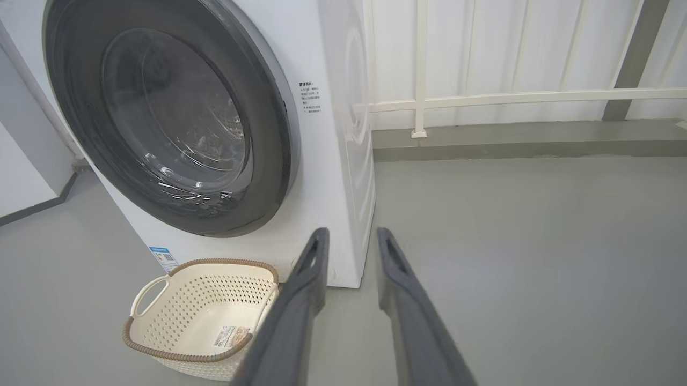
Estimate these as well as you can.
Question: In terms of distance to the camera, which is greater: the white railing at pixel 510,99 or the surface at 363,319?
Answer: the white railing at pixel 510,99

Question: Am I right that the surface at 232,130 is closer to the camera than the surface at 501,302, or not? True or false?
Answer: true

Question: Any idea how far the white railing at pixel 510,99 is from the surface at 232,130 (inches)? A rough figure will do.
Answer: ~43 inches

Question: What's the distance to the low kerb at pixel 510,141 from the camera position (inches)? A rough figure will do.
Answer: ~43 inches

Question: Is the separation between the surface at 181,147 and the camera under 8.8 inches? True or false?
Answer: false

